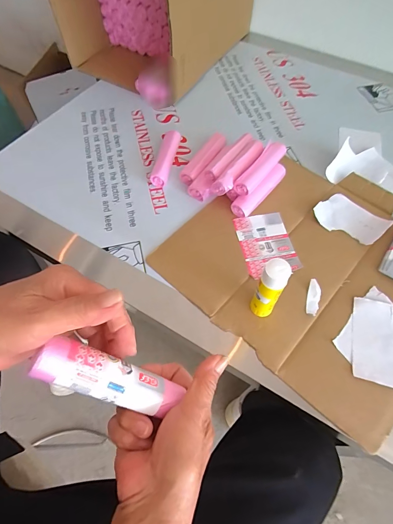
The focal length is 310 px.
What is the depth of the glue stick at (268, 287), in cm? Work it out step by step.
Endpoints: (282, 259), (257, 316)
Physical span ≈ 7.5 cm
Span in pixels = √((282 − 257)² + (316 − 259)²) = 62 px
Depth = focal length × physical span / span in pixels = 310 × 7.5 / 62 = 37.5 cm
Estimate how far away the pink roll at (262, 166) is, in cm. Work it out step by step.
Endpoints: (282, 144), (237, 194)
Physical span ≈ 10.8 cm
Span in pixels = √((282 − 237)² + (194 − 144)²) = 67 px
Depth = focal length × physical span / span in pixels = 310 × 10.8 / 67 = 50.0 cm
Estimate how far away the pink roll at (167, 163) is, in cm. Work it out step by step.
Endpoints: (174, 130), (155, 187)
Physical span ≈ 10.5 cm
Span in pixels = √((174 − 155)² + (187 − 130)²) = 60 px
Depth = focal length × physical span / span in pixels = 310 × 10.5 / 60 = 54.2 cm
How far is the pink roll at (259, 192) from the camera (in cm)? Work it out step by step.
Endpoints: (234, 215), (283, 166)
Physical span ≈ 11.2 cm
Span in pixels = √((283 − 234)² + (215 − 166)²) = 69 px
Depth = focal length × physical span / span in pixels = 310 × 11.2 / 69 = 50.3 cm
